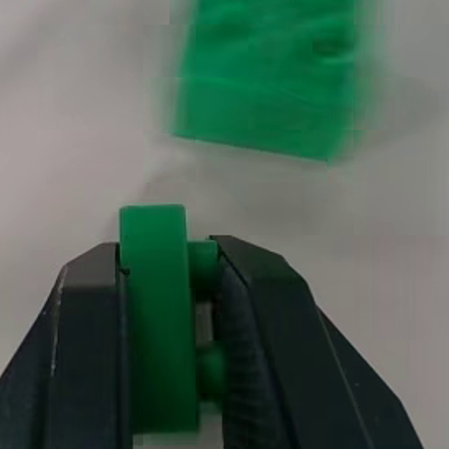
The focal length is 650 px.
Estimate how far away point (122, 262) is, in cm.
8.9
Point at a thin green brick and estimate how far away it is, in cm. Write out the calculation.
Position in the image: (158, 316)
Opposite edges: (166, 204), (176, 432)
Apparent size = sqrt((176 - 166)^2 + (432 - 204)^2) = 228 px
Actual size ≈ 3.1 cm
Distance from the camera = focal length * actual size / apparent size = 650 * 3.1 / 228 = 8.8 cm
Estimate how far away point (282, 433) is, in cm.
6.3
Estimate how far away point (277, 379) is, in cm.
6.6
